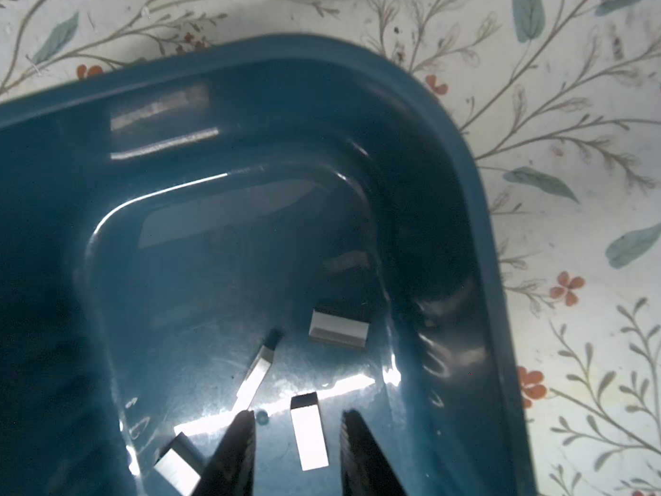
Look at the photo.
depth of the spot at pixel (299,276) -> Close to 14.4 cm.
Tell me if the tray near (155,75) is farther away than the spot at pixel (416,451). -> No.
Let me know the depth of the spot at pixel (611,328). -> 16.0 cm from the camera.
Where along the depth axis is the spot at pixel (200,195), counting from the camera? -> Approximately 13.7 cm.
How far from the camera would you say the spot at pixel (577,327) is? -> 15.8 cm or so.
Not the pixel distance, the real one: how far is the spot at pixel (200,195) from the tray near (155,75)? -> It comes to 6.7 cm.
